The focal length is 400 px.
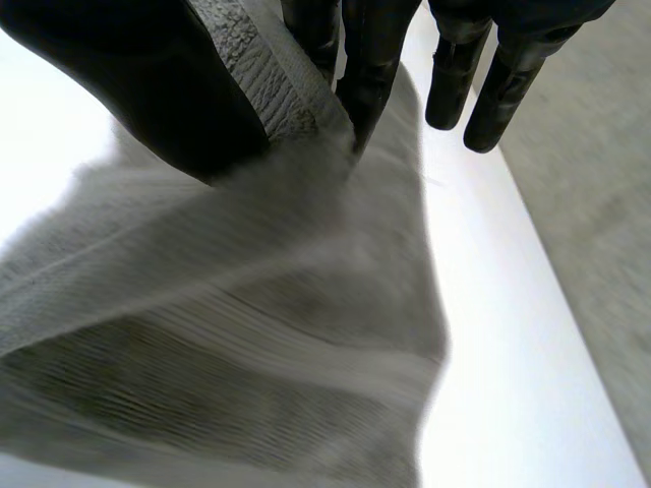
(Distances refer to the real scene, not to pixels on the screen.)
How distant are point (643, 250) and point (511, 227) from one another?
165 millimetres

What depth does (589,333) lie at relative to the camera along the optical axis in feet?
1.841

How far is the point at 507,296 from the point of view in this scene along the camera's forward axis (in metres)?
0.503

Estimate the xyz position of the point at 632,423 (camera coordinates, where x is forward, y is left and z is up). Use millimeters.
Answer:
(504, -393, -232)

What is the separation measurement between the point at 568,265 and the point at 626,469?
267 millimetres

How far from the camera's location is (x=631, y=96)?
0.581 meters

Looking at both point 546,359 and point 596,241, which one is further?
point 596,241

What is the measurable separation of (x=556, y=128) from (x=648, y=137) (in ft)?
0.431

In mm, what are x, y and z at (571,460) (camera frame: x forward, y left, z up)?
(425, -267, -235)

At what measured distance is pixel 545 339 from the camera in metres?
0.510

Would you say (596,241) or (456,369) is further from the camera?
(596,241)

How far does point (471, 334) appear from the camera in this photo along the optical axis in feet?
1.415

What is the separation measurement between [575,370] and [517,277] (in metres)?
0.137

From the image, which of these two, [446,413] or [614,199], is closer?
[446,413]

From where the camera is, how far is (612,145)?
0.587 meters

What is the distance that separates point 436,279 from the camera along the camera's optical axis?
0.437 meters

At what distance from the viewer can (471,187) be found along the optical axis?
592 mm

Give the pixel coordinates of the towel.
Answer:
(254, 304)
